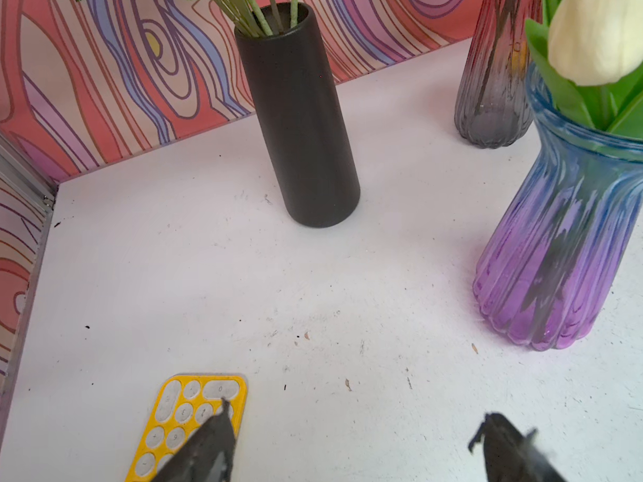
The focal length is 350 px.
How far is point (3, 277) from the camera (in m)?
0.47
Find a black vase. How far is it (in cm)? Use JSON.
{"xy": [285, 65], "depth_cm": 29.7}
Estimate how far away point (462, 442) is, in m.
0.28
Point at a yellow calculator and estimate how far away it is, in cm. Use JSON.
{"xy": [191, 394], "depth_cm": 33.2}
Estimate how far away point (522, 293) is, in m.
0.27
